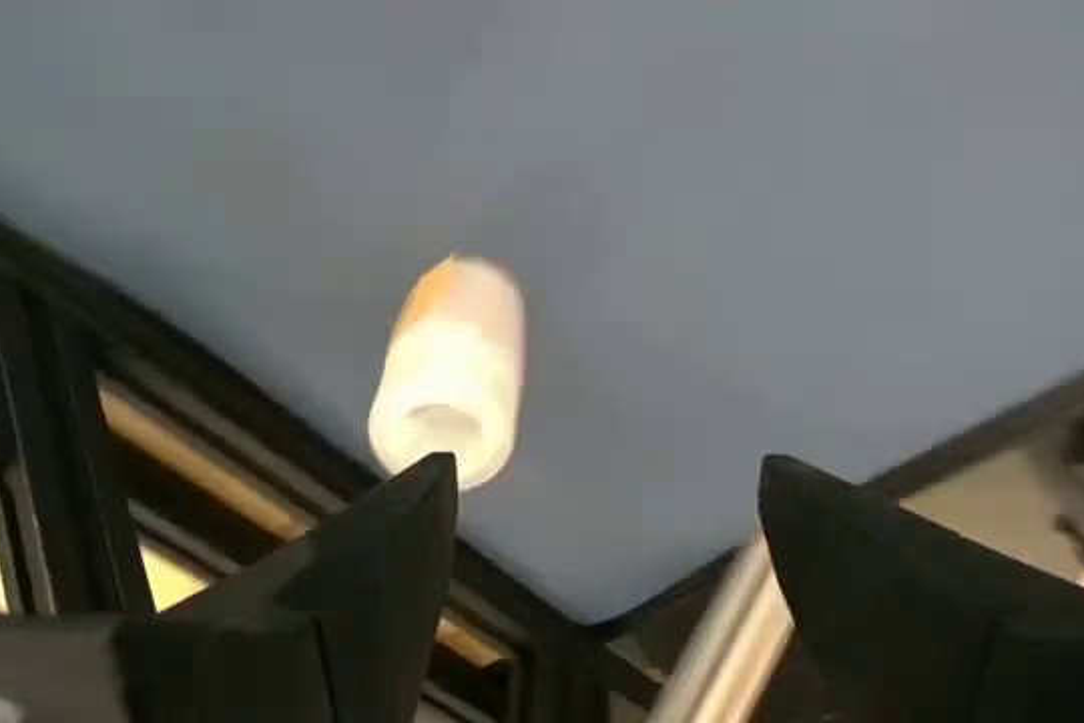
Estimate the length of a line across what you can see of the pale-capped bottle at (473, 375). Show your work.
Physical size: about 3.1 cm
Edges: (388, 352), (522, 389)
Size in pixels = sqrt((522 - 388)^2 + (389 - 352)^2) = 139 px
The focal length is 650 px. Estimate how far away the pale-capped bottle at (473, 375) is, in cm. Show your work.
Distance from the camera = focal length * physical size / size in pixels = 650 * 3.1 / 139 = 14.5 cm
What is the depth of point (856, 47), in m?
0.149
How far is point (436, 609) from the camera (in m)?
0.097
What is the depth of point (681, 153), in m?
0.164
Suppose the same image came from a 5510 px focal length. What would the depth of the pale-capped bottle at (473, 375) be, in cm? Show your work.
Distance from the camera = focal length * physical size / size in pixels = 5510 * 3.1 / 139 = 122.9 cm
